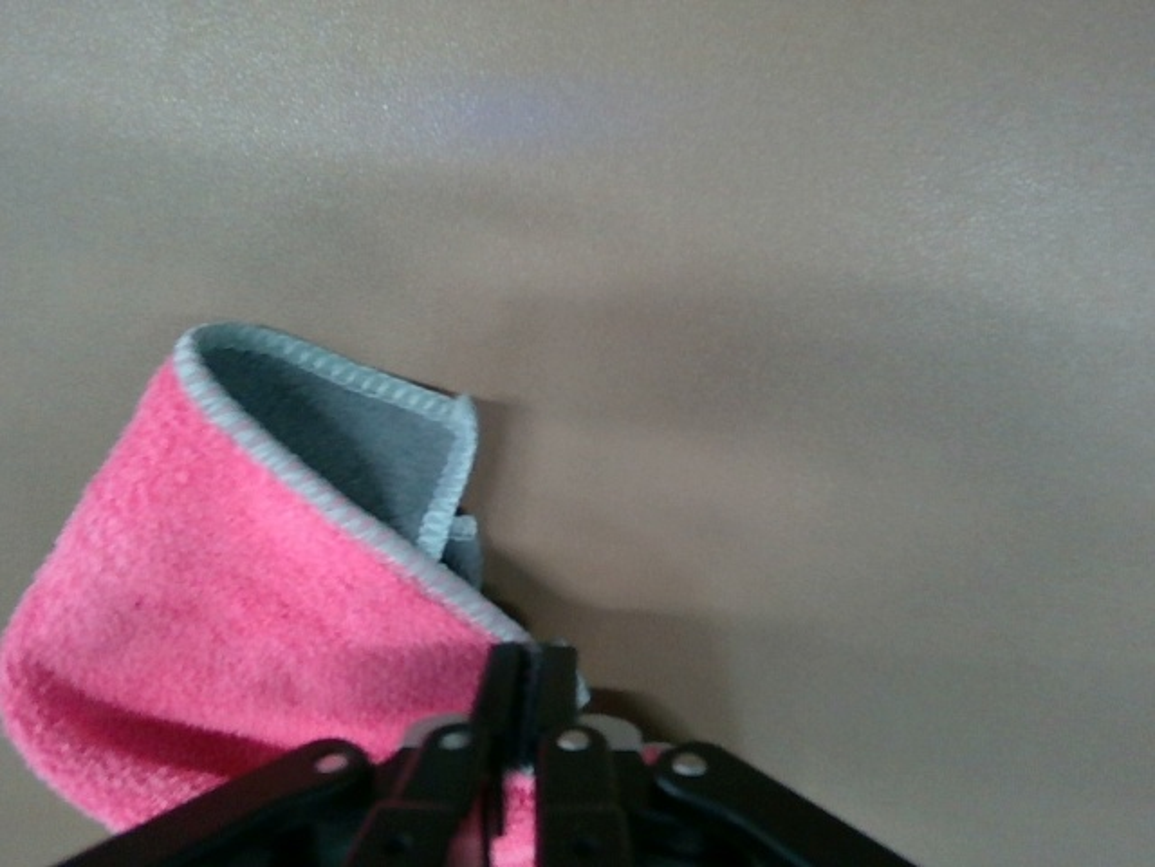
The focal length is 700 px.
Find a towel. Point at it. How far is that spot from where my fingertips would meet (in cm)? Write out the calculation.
Where the fingertips would meet: pixel (536, 690), depth ≈ 16.4 cm
Towel: pixel (246, 595), depth ≈ 15.6 cm
Forward = object depth - fingertip depth = 15.6 - 16.4 = -0.8 cm
Right of the fingertips ≈ -6.5 cm
Down from the fingertips ≈ -2.4 cm
Total distance = √(forward² + right² + down²) = √((-0.8)² + (-6.5)² + (-2.4)²) = 7.0 cm
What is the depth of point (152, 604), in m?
0.156
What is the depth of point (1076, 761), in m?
0.195
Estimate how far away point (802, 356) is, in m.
0.163
